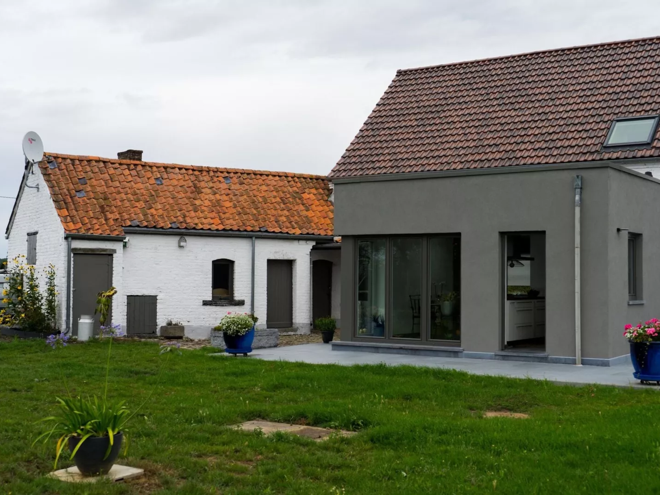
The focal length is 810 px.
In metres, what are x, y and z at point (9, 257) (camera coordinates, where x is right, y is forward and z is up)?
(-9.79, 24.89, -0.32)

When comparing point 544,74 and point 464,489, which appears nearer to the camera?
point 464,489

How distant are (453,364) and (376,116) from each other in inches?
331

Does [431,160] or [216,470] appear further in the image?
[431,160]

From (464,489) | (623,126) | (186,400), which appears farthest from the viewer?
(623,126)

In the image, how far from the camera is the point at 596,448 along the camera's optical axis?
742cm

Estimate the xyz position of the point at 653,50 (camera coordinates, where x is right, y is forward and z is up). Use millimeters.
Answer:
(8003, 20044, 4865)

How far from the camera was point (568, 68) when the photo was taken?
66.8 ft

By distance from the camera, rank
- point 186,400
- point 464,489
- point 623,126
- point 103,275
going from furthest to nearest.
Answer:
point 103,275 > point 623,126 > point 186,400 > point 464,489

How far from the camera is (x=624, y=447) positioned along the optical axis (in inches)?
291

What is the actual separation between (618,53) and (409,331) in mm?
9393

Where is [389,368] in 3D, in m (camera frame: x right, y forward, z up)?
(0.96, 13.12, -1.95)

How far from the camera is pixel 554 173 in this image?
14678 mm

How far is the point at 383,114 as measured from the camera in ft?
68.3

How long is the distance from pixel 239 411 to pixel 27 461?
2829 millimetres

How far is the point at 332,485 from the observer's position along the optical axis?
258 inches

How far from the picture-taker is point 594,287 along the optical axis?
14215mm

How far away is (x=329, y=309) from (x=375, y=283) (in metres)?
8.95

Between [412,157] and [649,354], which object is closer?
[649,354]

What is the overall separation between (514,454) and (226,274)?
17038 mm

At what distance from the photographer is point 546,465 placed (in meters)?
6.91

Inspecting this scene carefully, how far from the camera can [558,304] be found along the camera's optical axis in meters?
14.6

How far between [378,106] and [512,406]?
1250 cm
